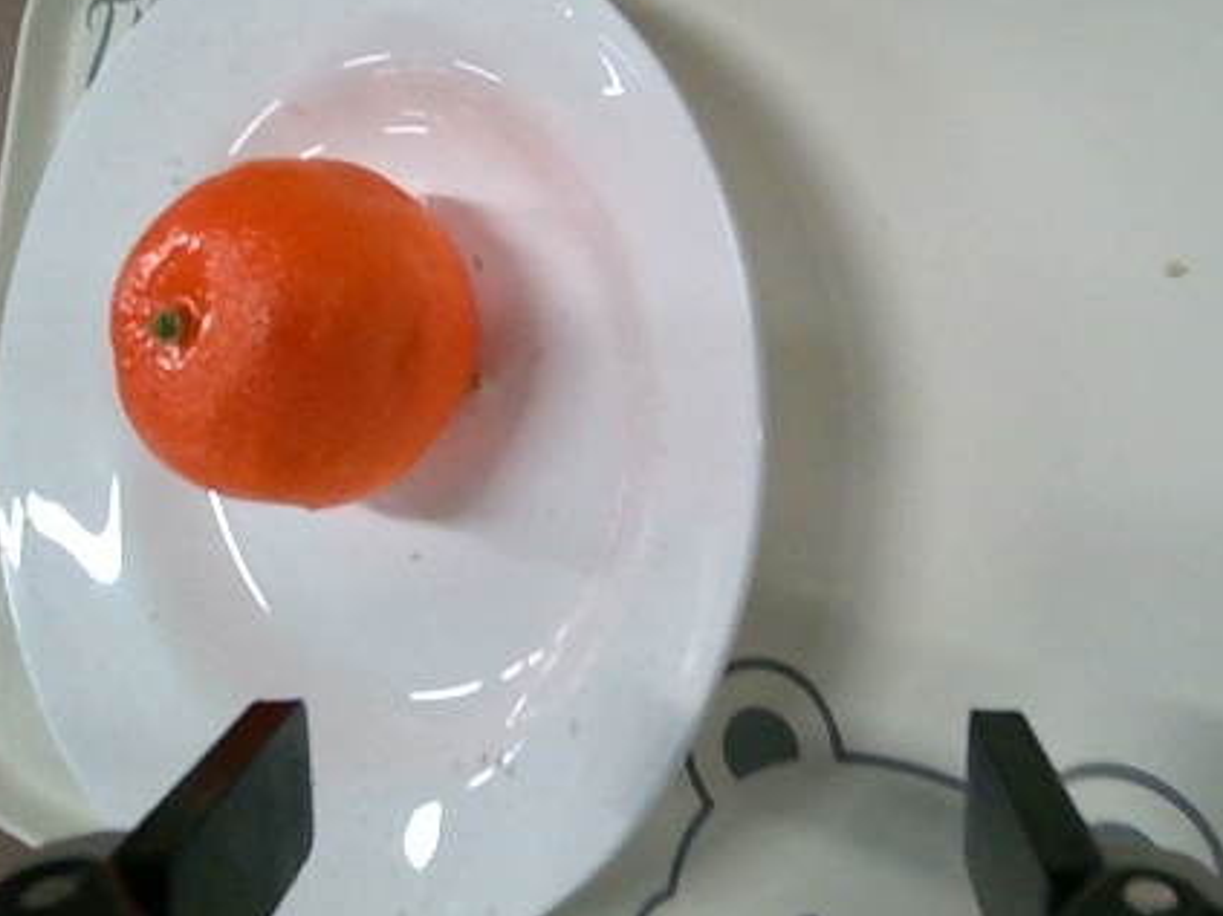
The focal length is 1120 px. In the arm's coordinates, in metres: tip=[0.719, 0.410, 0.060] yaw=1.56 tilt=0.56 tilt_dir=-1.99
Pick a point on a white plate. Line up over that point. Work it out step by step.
White plate: pixel (498, 634)
Going straight down, the gripper lands at: (821, 660)
Offset right in the image ≈ -0.080 m
Offset up in the image ≈ -0.001 m
Image right, in the arm's axes = (cos(yaw), sin(yaw)) = (cos(1.56), sin(1.56)) = (0.011, 1.000)
Image up, in the arm's axes = (-sin(yaw), cos(yaw)) = (-1.000, 0.011)
Move = offset right × image right + offset up × image up = -0.080 × (0.011, 1.000) + (-0.001) × (-1.000, 0.011) = (0.000, -0.080) m
New position = tip + move = (0.719, 0.410) + (0.000, -0.080) = (0.719, 0.330) m
Length of the move = √(0.000² + (-0.080)²) = 0.080 m
Lined up already (within 0.02 m)? 0.080 ≥ 0.02, so no
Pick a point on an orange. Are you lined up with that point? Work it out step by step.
Orange: pixel (293, 310)
Going straight down, the gripper lands at: (821, 660)
Offset right in the image ≈ -0.078 m
Offset up in the image ≈ 0.068 m
Image right, in the arm's axes = (cos(yaw), sin(yaw)) = (cos(1.56), sin(1.56)) = (0.011, 1.000)
Image up, in the arm's axes = (-sin(yaw), cos(yaw)) = (-1.000, 0.011)
Move = offset right × image right + offset up × image up = -0.078 × (0.011, 1.000) + 0.068 × (-1.000, 0.011) = (-0.069, -0.077) m
New position = tip + move = (0.719, 0.410) + (-0.069, -0.077) = (0.650, 0.333) m
Length of the move = √((-0.069)² + (-0.077)²) = 0.103 m
Lined up (within 0.02 m)? 0.103 ≥ 0.02, so no
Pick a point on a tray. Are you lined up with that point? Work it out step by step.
Tray: pixel (1103, 148)
Going straight down, the gripper lands at: (821, 660)
Offset right in the image ≈ 0.057 m
Offset up in the image ≈ 0.094 m
Image right, in the arm's axes = (cos(yaw), sin(yaw)) = (cos(1.56), sin(1.56)) = (0.011, 1.000)
Image up, in the arm's axes = (-sin(yaw), cos(yaw)) = (-1.000, 0.011)
Move = offset right × image right + offset up × image up = 0.057 × (0.011, 1.000) + 0.094 × (-1.000, 0.011) = (-0.093, 0.058) m
New position = tip + move = (0.719, 0.410) + (-0.093, 0.058) = (0.626, 0.468) m
Length of the move = √((-0.093)² + 0.058²) = 0.110 m
Lined up (within 0.02 m)? 0.110 ≥ 0.02, so no
